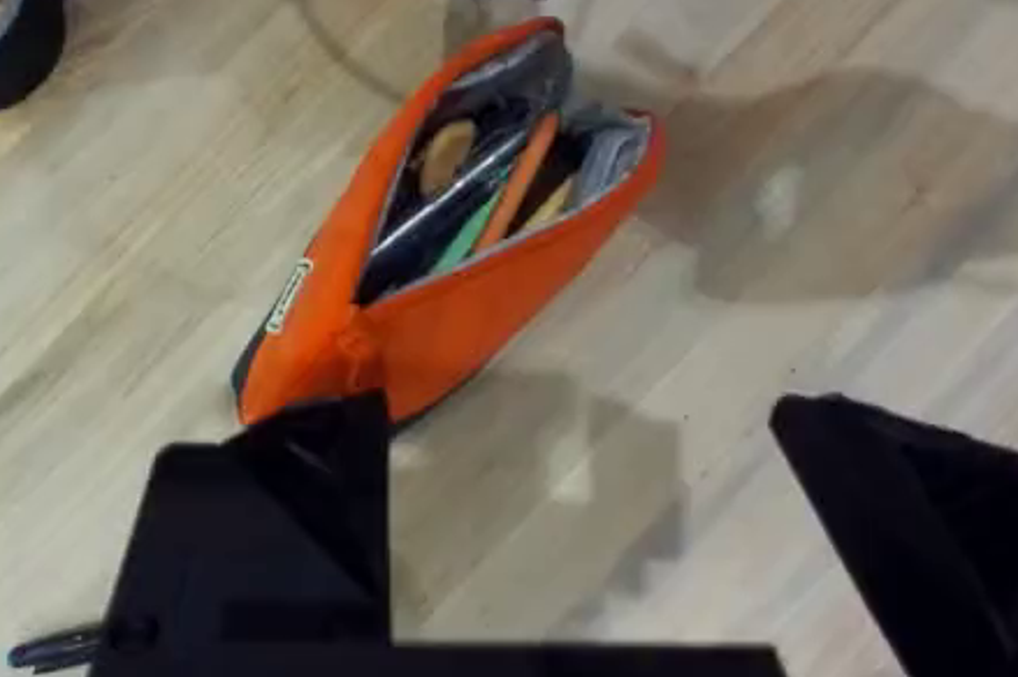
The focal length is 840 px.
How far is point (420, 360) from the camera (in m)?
0.359
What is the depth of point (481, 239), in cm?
39.6
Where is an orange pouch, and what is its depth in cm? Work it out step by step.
Location: (404, 344)
Edges: (356, 176), (513, 334)
Apparent size = √((513 − 356)² + (334 − 176)²) = 223 px
Real size ≈ 9.6 cm
Distance from the camera = focal length × real size / apparent size = 840 × 9.6 / 223 = 36.2 cm
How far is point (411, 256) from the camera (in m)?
0.394
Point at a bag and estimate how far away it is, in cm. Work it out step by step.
Location: (420, 235)
Edges: (356, 176), (513, 334)
Apparent size = √((513 − 356)² + (334 − 176)²) = 223 px
Real size ≈ 9.6 cm
Distance from the camera = focal length × real size / apparent size = 840 × 9.6 / 223 = 36.2 cm
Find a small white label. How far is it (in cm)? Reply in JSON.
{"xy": [307, 263], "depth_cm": 37.0}
